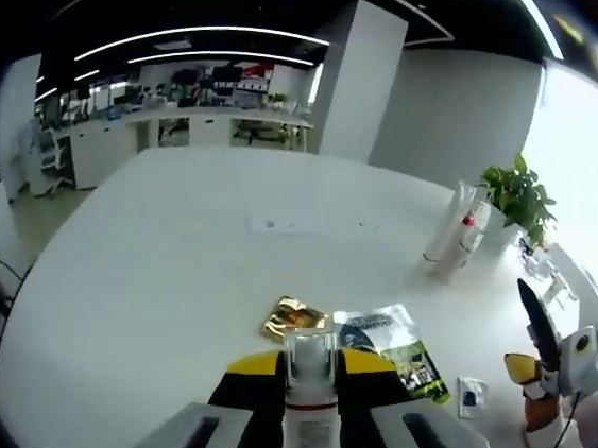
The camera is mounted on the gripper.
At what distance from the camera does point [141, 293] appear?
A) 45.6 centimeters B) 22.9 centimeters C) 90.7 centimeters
B) 22.9 centimeters

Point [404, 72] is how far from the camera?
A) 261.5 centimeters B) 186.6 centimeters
A) 261.5 centimeters

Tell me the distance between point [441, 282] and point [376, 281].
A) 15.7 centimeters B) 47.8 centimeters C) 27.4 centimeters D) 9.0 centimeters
A) 15.7 centimeters

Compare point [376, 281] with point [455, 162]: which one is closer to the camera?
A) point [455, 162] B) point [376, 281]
B) point [376, 281]

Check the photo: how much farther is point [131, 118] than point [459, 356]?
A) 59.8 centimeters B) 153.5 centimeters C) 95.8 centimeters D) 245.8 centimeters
B) 153.5 centimeters

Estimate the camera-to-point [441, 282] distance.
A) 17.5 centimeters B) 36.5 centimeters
B) 36.5 centimeters

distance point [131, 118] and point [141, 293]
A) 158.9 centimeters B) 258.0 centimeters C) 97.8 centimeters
B) 258.0 centimeters

